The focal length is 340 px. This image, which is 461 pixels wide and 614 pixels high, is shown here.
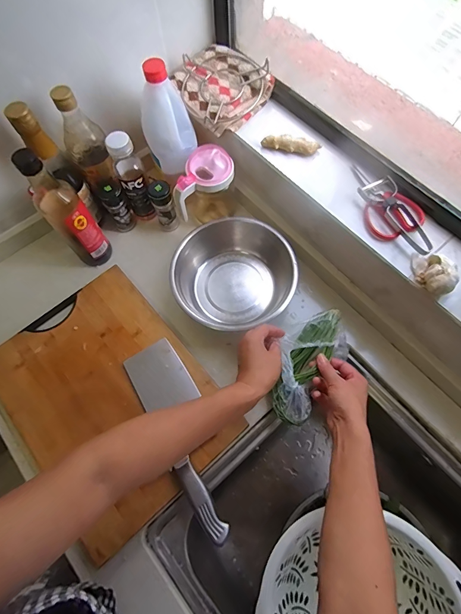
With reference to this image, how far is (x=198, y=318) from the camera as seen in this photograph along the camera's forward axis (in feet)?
1.889

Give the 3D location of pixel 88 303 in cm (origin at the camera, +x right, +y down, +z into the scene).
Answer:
(-25.9, -0.8, 63.2)

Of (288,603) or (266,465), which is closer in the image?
(288,603)

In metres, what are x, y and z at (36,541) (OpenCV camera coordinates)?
(-0.156, 0.188, 0.286)

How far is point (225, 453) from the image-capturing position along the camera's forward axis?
563 mm

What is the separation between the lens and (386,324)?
0.596 m

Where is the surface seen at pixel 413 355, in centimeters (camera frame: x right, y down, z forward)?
(31.2, 8.2, 58.2)

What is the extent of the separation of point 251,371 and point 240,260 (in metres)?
0.263

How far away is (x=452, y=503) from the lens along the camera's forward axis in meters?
0.681

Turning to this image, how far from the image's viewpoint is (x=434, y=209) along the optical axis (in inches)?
20.24

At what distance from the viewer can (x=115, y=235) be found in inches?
27.76

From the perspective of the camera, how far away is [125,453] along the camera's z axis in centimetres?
38.4

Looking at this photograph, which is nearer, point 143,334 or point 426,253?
point 426,253

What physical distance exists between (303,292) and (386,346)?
0.178 metres

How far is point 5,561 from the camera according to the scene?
26.4 centimetres

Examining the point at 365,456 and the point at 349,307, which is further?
the point at 349,307

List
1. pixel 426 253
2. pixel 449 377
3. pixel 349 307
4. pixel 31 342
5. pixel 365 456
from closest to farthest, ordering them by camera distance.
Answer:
pixel 365 456 → pixel 426 253 → pixel 449 377 → pixel 31 342 → pixel 349 307

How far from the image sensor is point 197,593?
1.666 feet

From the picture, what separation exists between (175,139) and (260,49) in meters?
0.290

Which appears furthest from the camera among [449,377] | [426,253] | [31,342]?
[31,342]

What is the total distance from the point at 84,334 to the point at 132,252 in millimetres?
190

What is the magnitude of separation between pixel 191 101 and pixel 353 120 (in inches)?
11.84

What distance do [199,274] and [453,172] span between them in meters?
0.489
